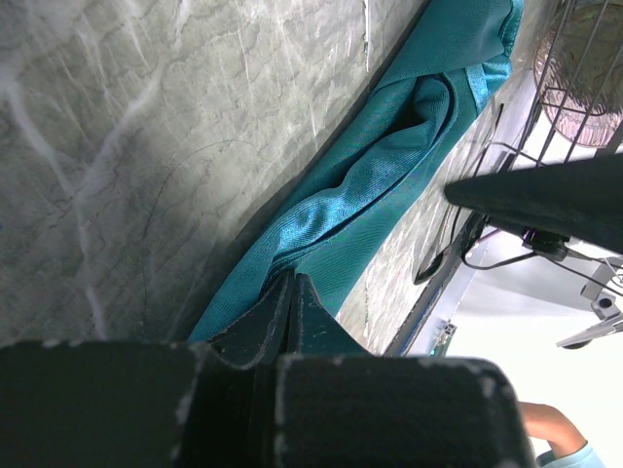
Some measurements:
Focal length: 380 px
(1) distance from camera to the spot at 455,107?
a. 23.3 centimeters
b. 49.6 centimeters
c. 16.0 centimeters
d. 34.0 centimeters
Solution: c. 16.0 centimeters
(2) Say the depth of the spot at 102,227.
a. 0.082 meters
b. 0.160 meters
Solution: a. 0.082 meters
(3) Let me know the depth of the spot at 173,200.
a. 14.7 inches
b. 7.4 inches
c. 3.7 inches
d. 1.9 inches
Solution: c. 3.7 inches
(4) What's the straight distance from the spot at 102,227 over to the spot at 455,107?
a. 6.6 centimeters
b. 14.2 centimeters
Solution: b. 14.2 centimeters
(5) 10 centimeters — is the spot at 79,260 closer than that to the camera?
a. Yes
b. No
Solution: a. Yes
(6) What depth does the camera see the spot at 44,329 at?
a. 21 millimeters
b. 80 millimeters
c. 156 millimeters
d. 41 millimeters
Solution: b. 80 millimeters
